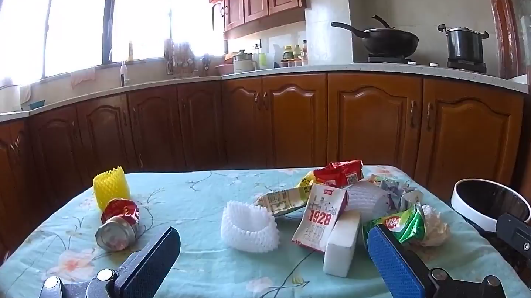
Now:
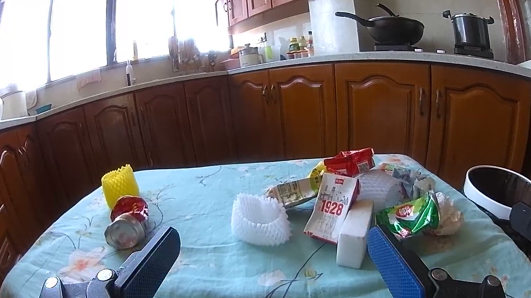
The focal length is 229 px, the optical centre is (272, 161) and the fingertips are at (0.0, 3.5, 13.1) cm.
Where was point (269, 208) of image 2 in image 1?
[258, 216]
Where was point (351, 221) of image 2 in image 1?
[339, 231]
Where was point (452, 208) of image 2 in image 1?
[438, 220]
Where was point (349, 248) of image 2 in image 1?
[336, 258]
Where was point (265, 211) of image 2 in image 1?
[255, 219]
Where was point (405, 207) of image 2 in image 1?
[392, 218]
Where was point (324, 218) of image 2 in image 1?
[313, 227]
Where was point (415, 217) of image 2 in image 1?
[401, 228]
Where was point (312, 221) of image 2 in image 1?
[300, 230]
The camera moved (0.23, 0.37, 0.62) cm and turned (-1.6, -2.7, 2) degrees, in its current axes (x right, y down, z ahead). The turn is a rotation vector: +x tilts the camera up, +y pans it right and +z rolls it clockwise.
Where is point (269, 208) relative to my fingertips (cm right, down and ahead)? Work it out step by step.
Match in image 1: (258, 216)
Lens distortion: small
Without the rotation = (258, 216) rotated by (1.6, 2.7, -2) degrees = (271, 209)
Disparity in x = 271 - 269 = 2 px, too small to triangulate
Estimated depth ≈ 28.4 cm
Right of the camera = (x - centre x) * depth / focal length = (269 - 272) * 28.4 / 229 = -0.4 cm
Down from the camera = (y - centre y) * depth / focal length = (208 - 161) * 28.4 / 229 = 5.8 cm
Offset = (right, down, depth) - fingertips = (-0.4, 5.8, 28.4) - (0.0, 3.5, 13.1) = (-0.4, 2.3, 15.3) cm
Would closing now pinch that exact spot? no
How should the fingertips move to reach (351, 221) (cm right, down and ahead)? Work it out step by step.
Match in image 1: (339, 231)
Lens distortion: small
Without the rotation = (339, 231) rotated by (1.6, 2.7, -2) degrees = (353, 222)
Disparity in x = 353 - 351 = 2 px, too small to triangulate
Estimated depth ≈ 23.5 cm
Right of the camera ≈ 8.8 cm
Down from the camera ≈ 6.6 cm
Offset = (right, down, depth) - fingertips = (8.8, 6.6, 23.5) - (0.0, 3.5, 13.1) = (8.8, 3.1, 10.4) cm
Would closing now pinch that exact spot? no
